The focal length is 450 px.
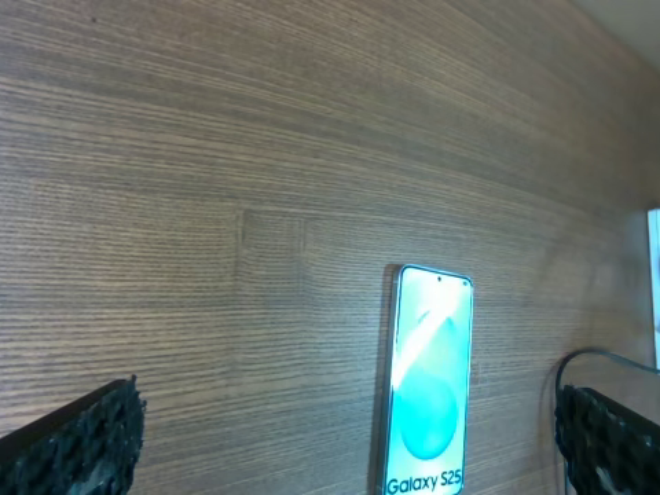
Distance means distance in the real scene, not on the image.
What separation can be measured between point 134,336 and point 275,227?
0.086m

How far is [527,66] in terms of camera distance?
1.312 feet

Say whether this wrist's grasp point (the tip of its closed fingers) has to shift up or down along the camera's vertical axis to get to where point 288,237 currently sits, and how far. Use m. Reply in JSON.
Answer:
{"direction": "up", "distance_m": 0.040}

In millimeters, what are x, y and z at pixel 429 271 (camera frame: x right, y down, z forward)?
(66, 16, 290)

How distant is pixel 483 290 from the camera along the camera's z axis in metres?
0.332

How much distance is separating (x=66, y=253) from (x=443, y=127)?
0.830 feet

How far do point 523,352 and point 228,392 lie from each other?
248 millimetres

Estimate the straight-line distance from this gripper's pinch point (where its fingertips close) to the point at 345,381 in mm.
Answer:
167

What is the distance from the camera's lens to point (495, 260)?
1.131 feet

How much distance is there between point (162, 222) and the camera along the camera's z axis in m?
0.210

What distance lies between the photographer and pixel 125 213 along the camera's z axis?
20.2 centimetres

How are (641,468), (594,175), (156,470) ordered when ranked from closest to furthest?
(641,468), (156,470), (594,175)

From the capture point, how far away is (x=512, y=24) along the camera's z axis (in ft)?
1.290

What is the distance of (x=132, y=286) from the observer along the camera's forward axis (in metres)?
0.200

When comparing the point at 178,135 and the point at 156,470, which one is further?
the point at 178,135

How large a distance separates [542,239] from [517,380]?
4.97 inches

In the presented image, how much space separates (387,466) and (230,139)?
204 mm

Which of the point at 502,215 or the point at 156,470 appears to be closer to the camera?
the point at 156,470

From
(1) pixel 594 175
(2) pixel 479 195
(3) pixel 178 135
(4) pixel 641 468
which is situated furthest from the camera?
(1) pixel 594 175

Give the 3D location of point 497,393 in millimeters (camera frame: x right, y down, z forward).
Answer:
(127, 111, 330)

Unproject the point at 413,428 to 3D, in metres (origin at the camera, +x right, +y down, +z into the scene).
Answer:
(0.051, 0.111, 0.269)

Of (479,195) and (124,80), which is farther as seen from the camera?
(479,195)

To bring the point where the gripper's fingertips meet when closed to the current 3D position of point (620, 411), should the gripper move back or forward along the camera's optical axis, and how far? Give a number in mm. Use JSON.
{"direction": "back", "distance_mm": 18}

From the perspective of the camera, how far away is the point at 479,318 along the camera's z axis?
327mm

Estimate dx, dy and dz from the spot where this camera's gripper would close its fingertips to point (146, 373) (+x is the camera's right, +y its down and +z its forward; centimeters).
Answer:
(-8.5, 2.1, 10.4)

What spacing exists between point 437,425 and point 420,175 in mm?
166

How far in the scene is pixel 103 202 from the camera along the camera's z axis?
197 millimetres
